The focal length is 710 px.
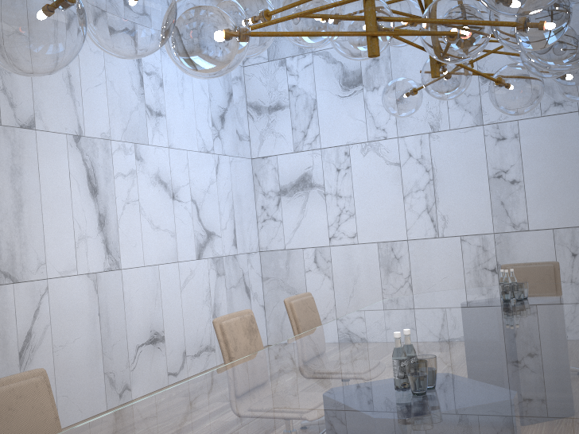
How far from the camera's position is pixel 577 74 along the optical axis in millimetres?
4003

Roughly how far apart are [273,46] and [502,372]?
7.18 meters

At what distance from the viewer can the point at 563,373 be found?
2684mm

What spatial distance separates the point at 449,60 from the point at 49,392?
6.82 ft

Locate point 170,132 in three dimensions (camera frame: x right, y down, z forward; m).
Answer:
(-1.31, -0.93, 7.68)

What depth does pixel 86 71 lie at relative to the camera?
21.2 feet

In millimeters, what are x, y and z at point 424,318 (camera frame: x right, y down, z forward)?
(854, 645, 4544)

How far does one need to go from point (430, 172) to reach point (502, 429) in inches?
261

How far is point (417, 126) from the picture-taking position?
855 cm

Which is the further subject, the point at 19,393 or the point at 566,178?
the point at 566,178

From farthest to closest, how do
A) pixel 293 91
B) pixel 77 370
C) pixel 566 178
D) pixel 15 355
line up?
1. pixel 293 91
2. pixel 566 178
3. pixel 77 370
4. pixel 15 355

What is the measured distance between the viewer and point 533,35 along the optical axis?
2.20 m

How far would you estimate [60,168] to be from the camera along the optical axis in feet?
19.8

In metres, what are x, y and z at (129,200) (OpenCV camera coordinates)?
(-1.58, -0.16, 6.88)

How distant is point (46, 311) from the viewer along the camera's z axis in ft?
18.7

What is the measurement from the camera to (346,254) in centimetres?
893

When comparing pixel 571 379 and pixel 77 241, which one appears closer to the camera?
pixel 571 379

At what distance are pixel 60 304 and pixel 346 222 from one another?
4093 millimetres

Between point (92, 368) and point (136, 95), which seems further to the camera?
point (136, 95)

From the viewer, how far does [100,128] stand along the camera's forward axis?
658 centimetres

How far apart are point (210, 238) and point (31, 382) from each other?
5588 mm

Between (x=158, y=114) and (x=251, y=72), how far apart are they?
2.29 meters

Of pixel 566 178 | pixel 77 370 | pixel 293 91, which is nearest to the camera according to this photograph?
pixel 77 370
